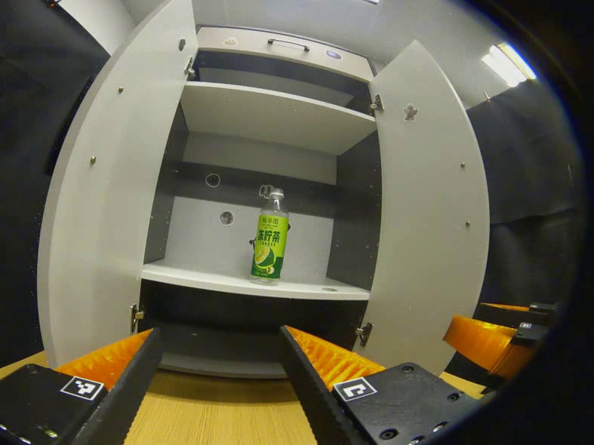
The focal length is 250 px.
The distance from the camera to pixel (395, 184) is 48.8 centimeters.
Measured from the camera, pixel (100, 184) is 17.2 centimeters away.
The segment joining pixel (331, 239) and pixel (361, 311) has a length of 31.5 centimeters.
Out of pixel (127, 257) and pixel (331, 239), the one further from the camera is pixel (331, 239).
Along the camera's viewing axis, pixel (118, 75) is 14.8 centimeters out.
